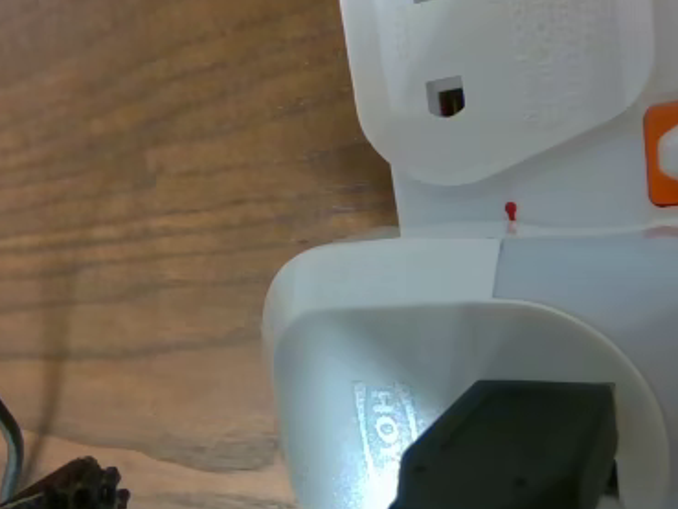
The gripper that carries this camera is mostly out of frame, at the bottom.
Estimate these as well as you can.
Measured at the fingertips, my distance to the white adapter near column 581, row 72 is 7 cm.
